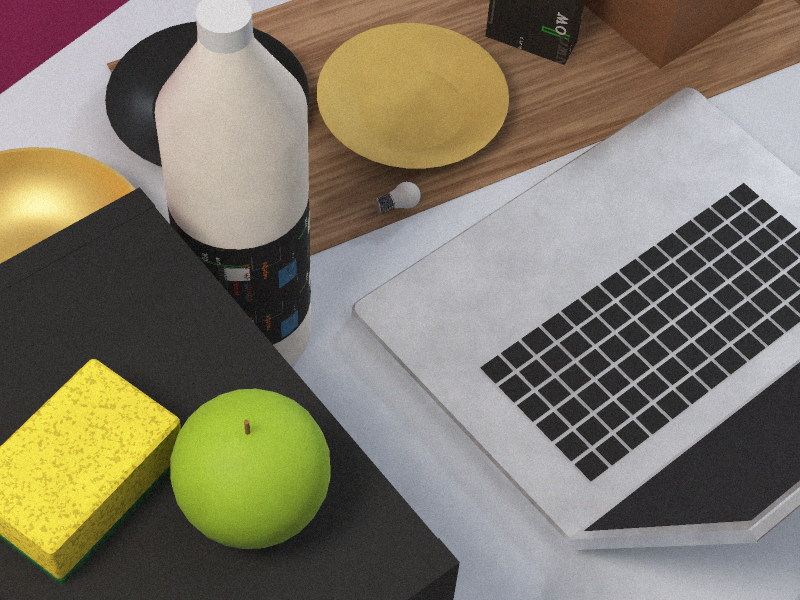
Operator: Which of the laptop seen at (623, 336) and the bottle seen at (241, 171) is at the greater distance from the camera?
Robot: the laptop
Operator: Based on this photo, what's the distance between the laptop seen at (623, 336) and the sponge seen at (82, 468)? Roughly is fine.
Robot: 0.45 meters
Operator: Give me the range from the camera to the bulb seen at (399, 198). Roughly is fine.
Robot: 1.13 meters
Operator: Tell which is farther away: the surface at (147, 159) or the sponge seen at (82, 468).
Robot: the surface at (147, 159)
